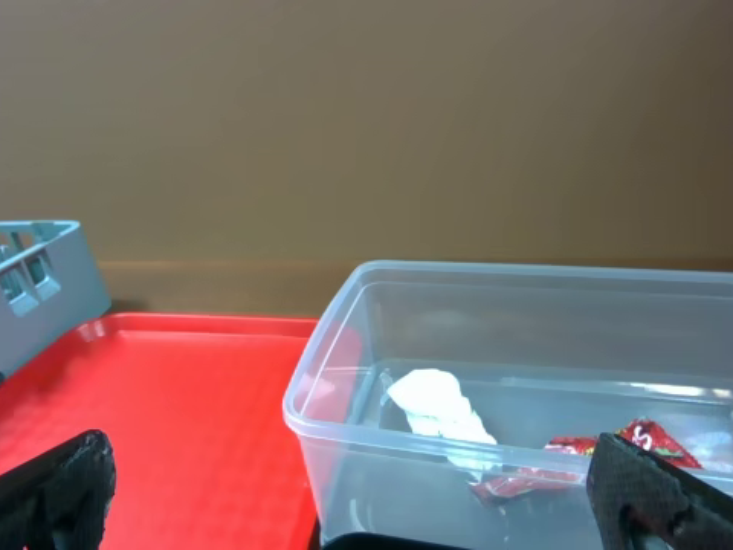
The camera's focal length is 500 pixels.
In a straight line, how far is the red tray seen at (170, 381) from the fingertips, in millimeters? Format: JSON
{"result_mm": 374}
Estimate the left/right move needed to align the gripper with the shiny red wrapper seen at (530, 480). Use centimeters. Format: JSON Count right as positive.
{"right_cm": 7.6}
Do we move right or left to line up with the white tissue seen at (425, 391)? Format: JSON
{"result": "right"}
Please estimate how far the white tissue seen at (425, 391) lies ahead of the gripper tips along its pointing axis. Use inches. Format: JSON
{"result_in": 8.0}
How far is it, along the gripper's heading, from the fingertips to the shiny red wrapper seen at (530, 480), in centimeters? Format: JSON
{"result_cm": 8.3}
